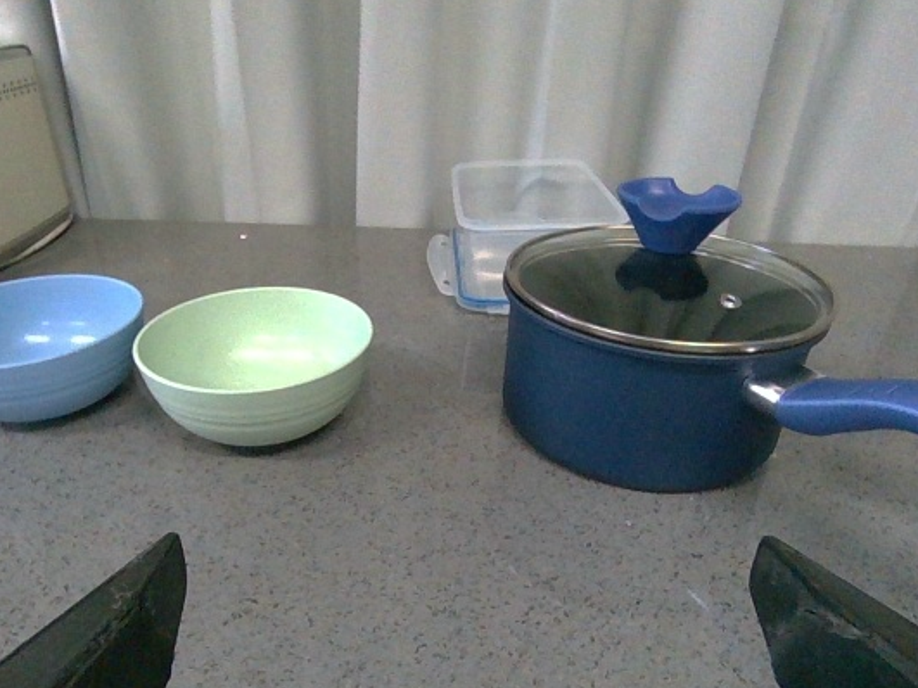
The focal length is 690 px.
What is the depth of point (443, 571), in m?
0.30
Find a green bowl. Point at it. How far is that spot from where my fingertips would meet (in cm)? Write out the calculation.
Where the fingertips would meet: pixel (452, 553), depth ≈ 10.0 cm
Green bowl: pixel (256, 365), depth ≈ 43.9 cm
Forward = object depth - fingertip depth = 43.9 - 10.0 = 33.9 cm
Right of the fingertips ≈ -9.8 cm
Down from the fingertips ≈ -4.4 cm
Total distance = sqrt(forward^2 + right^2 + down^2) = sqrt(33.9^2 + (-9.8)^2 + (-4.4)^2) = 35.6 cm
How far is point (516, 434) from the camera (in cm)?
39.9
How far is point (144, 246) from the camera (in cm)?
68.7
